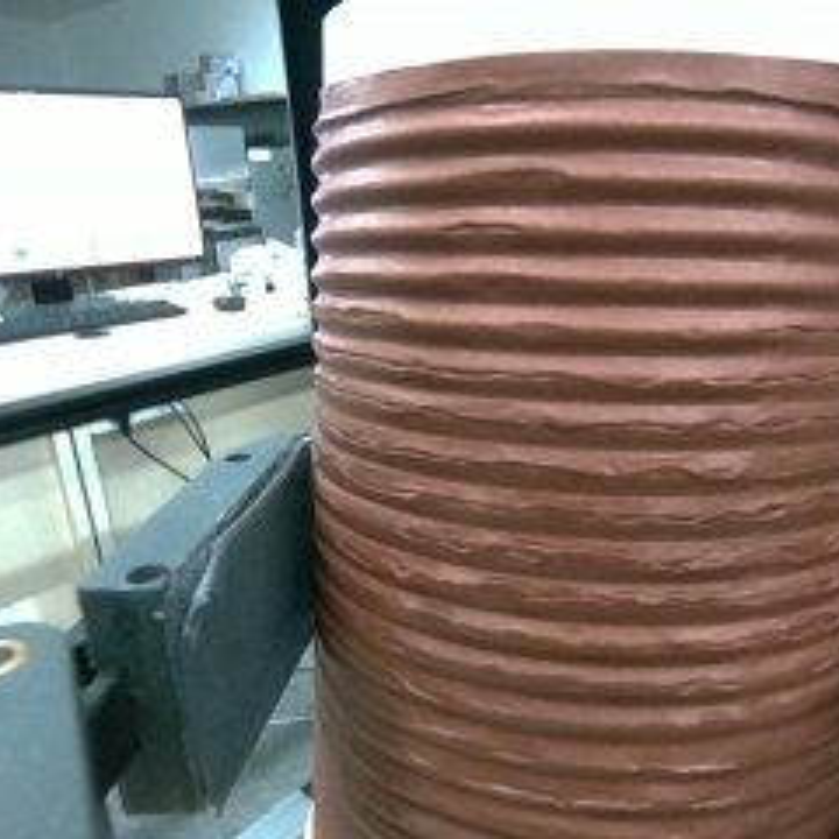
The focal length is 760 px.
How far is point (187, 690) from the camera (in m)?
0.07
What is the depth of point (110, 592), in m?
0.06
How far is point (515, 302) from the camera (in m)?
0.06
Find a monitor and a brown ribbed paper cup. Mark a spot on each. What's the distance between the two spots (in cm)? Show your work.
Monitor: at (8, 183), depth ≈ 142.9 cm
Brown ribbed paper cup: at (610, 239), depth ≈ 6.1 cm
Gap in the image plane ≈ 109.6 cm
Depth gap = 142.9 - 6.1 = 136.8 cm
Straight-line distance = sqrt(gap in the image plane^2 + depth gap^2) = sqrt(109.6^2 + 136.8^2) = 175.3 cm
